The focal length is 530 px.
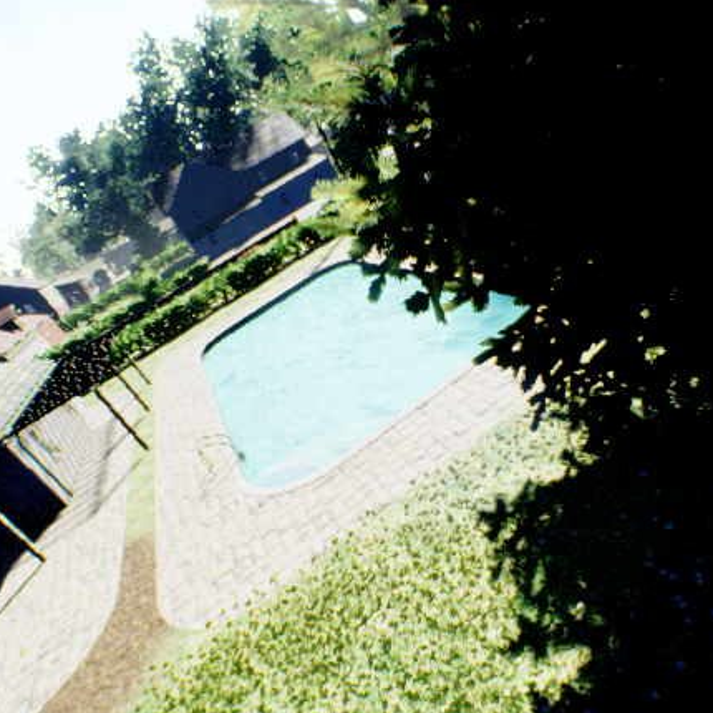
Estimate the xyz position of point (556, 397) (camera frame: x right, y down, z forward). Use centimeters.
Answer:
(211, 43, 543)

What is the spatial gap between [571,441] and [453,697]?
471cm

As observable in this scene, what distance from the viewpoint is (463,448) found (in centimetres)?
1071

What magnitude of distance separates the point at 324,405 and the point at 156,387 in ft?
34.8

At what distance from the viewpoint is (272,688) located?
26.5 ft

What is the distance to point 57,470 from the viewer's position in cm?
2042

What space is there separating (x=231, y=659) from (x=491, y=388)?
7459 millimetres

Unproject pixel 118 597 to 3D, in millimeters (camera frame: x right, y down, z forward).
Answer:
(-5514, 5649, 12654)

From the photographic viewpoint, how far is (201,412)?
2089cm

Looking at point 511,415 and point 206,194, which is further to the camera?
point 206,194

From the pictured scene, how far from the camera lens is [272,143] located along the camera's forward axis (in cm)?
7262

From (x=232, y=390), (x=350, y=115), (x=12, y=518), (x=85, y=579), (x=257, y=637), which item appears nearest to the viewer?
(x=350, y=115)

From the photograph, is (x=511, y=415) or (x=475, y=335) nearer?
(x=511, y=415)

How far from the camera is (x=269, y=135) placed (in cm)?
7357

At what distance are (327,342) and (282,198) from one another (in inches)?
1750

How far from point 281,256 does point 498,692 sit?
34.8 metres

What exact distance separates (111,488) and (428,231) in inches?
683

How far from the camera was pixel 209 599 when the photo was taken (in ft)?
35.5

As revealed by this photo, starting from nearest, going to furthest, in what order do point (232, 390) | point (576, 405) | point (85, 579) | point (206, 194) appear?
point (576, 405)
point (85, 579)
point (232, 390)
point (206, 194)

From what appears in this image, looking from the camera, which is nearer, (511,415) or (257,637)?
(257,637)

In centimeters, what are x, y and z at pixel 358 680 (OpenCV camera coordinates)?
(5, 461, 744)

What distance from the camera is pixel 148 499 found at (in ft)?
54.4

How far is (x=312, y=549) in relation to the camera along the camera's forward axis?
10.5 metres
